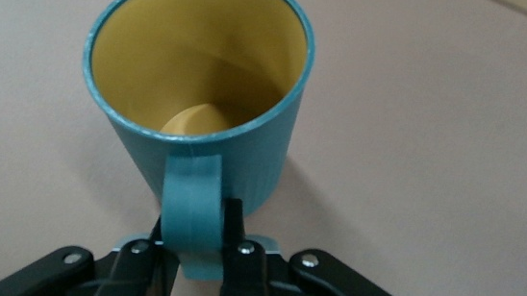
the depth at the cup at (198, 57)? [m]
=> Around 0.18 meters.
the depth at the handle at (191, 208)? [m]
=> Around 0.11 meters.
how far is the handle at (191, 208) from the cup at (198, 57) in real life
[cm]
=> ~9 centimeters
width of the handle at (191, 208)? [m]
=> 0.02 meters
